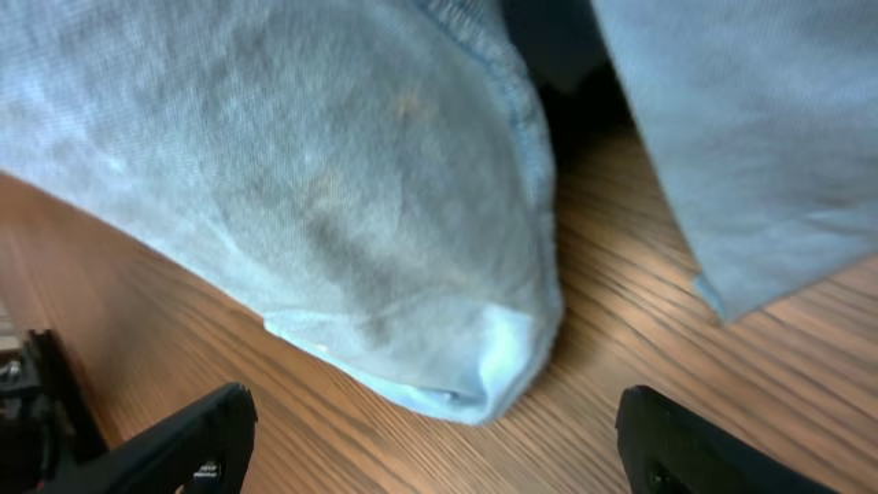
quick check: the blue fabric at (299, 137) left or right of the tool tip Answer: Left.
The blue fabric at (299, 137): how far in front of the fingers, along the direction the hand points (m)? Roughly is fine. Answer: 0.04 m.
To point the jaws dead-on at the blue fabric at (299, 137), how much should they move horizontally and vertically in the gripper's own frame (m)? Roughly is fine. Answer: 0.03 m to the left, 0.05 m up.
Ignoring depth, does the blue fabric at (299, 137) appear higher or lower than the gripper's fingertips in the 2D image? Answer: Higher.
